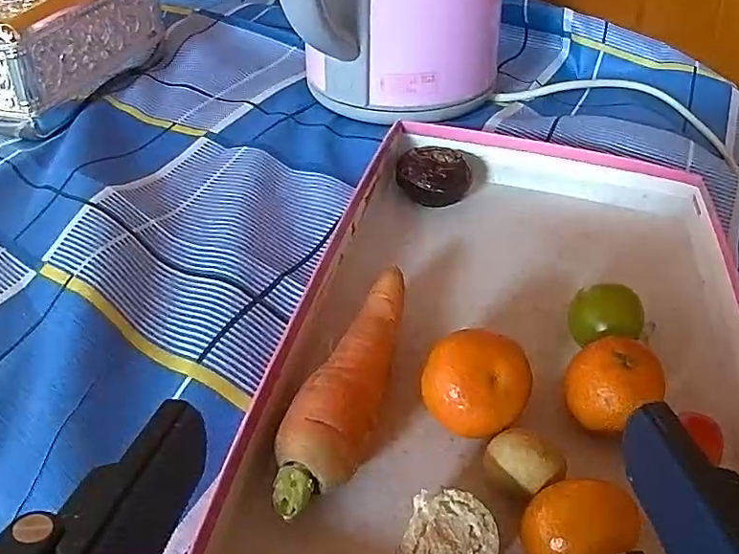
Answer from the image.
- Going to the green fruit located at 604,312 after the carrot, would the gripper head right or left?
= right
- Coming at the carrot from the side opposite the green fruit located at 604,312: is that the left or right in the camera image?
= left
